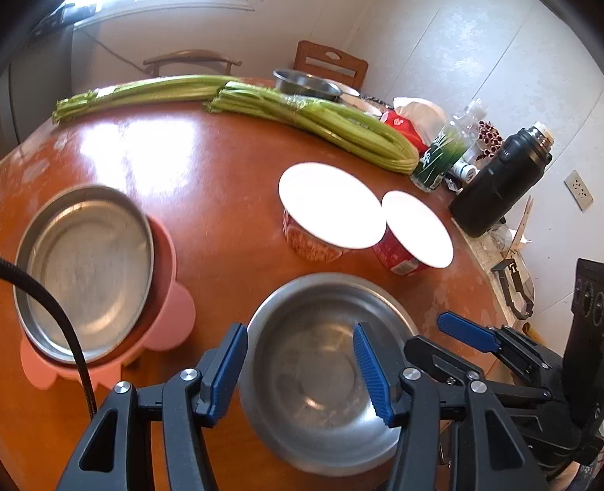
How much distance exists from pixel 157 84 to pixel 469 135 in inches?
22.91

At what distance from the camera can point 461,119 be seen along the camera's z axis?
312 mm

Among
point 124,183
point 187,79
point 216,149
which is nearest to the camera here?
point 124,183

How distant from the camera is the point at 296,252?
23.6cm

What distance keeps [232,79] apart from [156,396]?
49.7 centimetres

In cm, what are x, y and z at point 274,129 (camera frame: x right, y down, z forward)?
(-4.8, -20.2, 37.7)

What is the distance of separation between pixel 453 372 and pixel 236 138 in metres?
0.373

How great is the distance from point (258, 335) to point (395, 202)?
0.214m

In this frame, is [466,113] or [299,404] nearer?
[299,404]

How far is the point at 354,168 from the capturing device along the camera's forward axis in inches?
14.98

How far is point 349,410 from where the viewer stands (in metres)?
0.157

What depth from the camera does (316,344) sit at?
0.184 m

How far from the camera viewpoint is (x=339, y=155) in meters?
0.390

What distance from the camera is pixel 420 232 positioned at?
0.248m

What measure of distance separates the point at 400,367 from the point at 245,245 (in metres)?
0.178

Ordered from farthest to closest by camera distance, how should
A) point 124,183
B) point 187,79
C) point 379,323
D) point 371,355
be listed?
point 187,79, point 124,183, point 379,323, point 371,355

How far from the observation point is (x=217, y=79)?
0.360m

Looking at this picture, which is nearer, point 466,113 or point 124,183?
point 124,183

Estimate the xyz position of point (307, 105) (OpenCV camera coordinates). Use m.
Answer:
(0.009, -0.242, 0.360)

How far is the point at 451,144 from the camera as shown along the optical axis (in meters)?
0.347

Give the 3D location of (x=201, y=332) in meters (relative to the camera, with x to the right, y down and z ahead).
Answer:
(-0.077, 0.065, 0.161)

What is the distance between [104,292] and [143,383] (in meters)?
0.073

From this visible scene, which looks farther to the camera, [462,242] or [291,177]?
[462,242]
